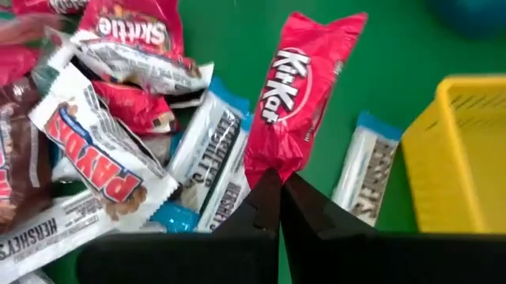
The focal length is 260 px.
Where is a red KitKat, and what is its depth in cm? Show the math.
Position in the image: (299, 87)
Edges: (265, 82), (325, 107)
Size in pixels = √((325 − 265)² + (107 − 82)²) = 65 px
Real size ≈ 2.7 cm
Distance = focal length × real size ÷ size in pixels = 260 × 2.7 ÷ 65 = 10.8 cm
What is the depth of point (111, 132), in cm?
14.9
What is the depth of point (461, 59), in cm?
19.8
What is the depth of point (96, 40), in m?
0.16
